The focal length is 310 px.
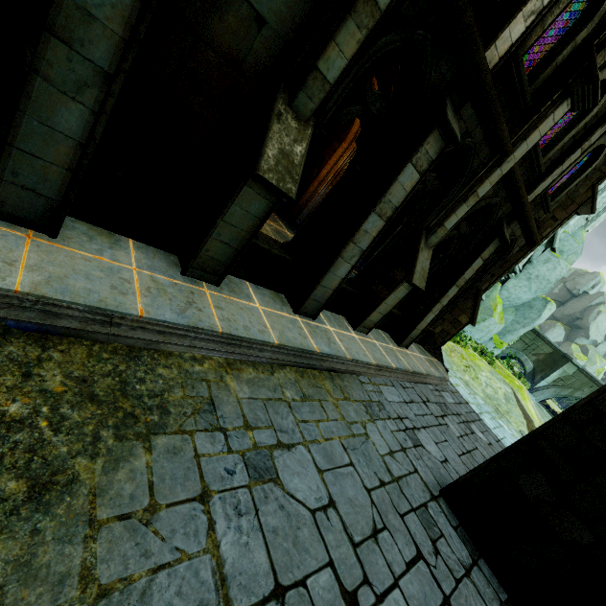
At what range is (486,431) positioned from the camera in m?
10.8

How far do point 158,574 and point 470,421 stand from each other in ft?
35.2

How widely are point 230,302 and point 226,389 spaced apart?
164 centimetres

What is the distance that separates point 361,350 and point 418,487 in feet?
10.3

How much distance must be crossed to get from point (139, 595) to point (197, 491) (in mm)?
815

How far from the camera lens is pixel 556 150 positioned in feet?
27.1

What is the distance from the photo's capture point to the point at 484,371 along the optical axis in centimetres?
1740

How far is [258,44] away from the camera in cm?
390

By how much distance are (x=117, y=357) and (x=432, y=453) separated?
6.52 metres

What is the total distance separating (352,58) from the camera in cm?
433

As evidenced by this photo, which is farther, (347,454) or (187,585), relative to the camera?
(347,454)

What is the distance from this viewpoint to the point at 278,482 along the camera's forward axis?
3541 millimetres

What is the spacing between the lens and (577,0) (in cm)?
805

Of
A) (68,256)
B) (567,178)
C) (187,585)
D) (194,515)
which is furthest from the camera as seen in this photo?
(567,178)

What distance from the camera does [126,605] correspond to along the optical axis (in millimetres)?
2043

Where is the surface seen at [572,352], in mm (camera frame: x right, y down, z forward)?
(43456, 7927, 49391)

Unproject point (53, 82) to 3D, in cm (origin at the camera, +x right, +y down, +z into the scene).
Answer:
(-239, -210, 294)

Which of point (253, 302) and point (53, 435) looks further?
point (253, 302)

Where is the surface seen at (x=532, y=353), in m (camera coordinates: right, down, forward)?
(22.09, 4.83, 29.51)

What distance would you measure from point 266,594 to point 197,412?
1.78 meters

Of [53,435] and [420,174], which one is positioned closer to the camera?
[53,435]

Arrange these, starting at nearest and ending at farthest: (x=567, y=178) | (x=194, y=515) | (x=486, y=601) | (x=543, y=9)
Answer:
(x=194, y=515) → (x=486, y=601) → (x=543, y=9) → (x=567, y=178)

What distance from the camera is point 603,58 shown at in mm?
6436
